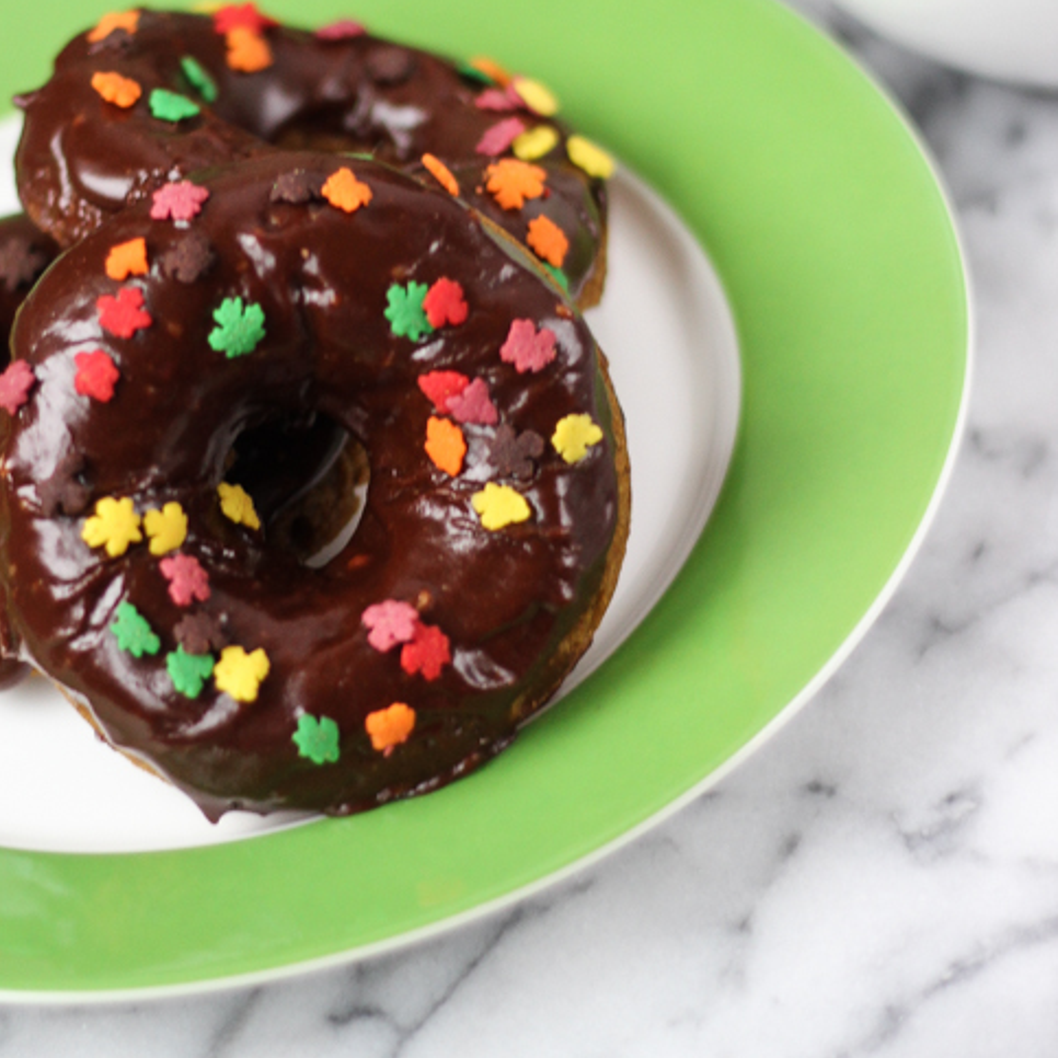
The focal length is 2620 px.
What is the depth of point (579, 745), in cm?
30.6
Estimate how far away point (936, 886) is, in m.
0.32
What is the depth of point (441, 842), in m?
0.30
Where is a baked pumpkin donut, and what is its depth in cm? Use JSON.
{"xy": [204, 529], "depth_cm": 31.6}
